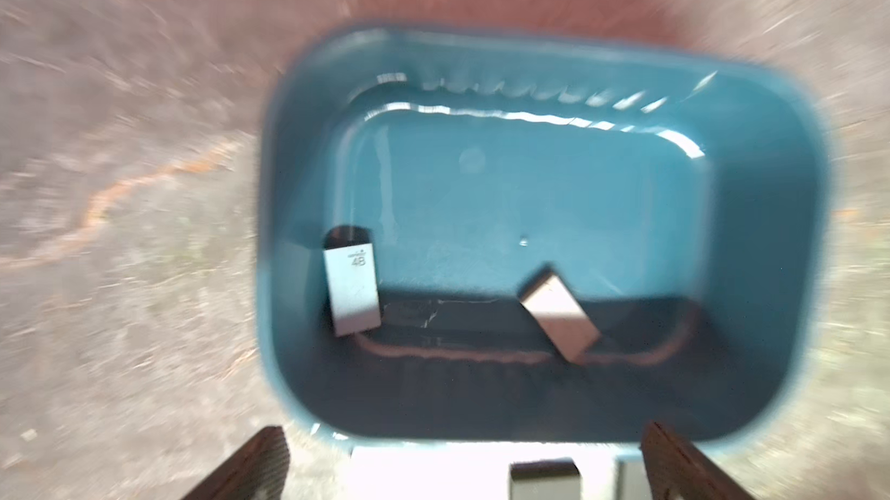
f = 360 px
From the camera's view, is it untrue that the dark grey eraser at (545,486) is not to the right of the white eraser at (347,261)?
A) no
B) yes
B
To approach the white eraser at (347,261) from the side facing the dark grey eraser at (545,486), do I come in from the right or left, in the camera view?
A) left
B) right
B
